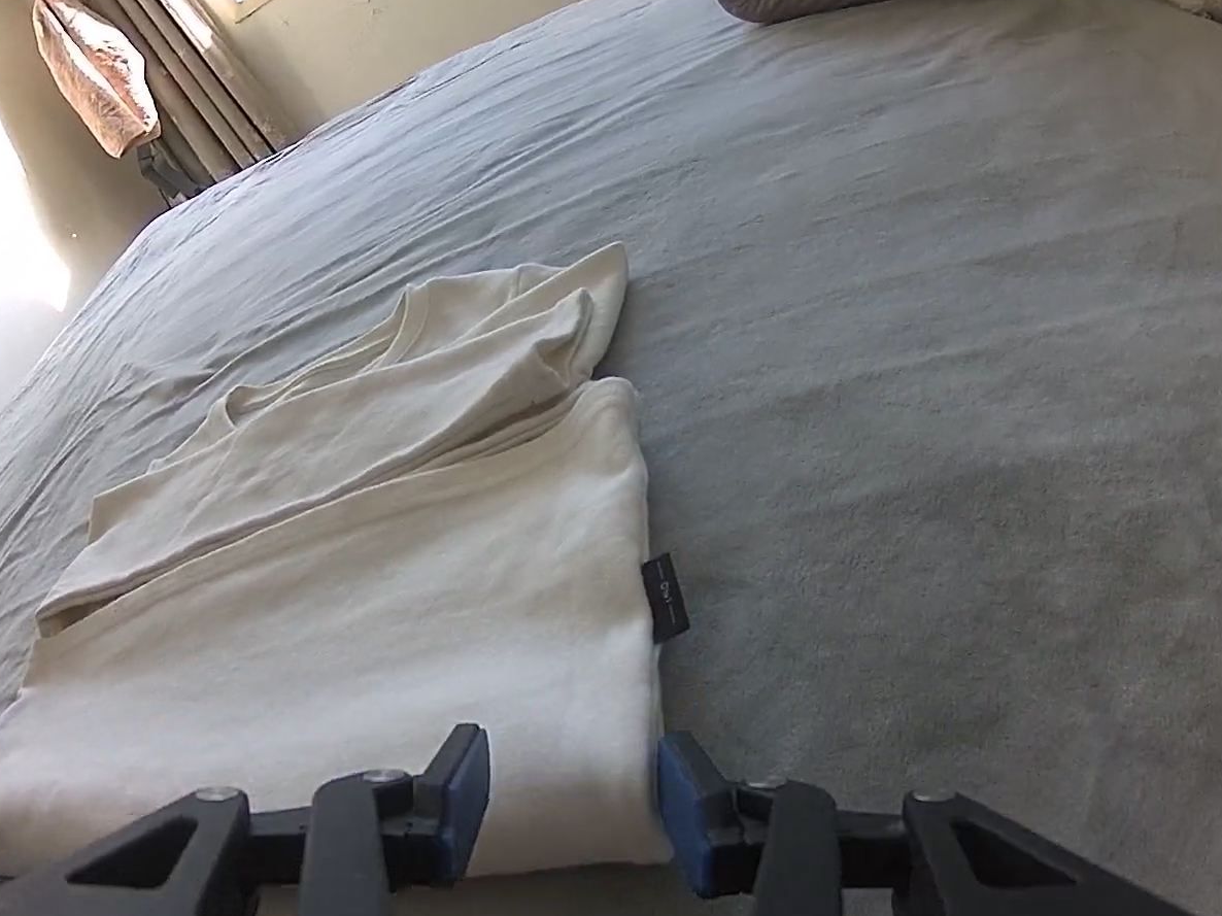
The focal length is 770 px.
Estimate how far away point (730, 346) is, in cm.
27.8
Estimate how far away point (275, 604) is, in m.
0.280
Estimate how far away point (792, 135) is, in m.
0.375
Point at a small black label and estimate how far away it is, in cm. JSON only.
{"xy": [662, 598], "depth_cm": 19.8}
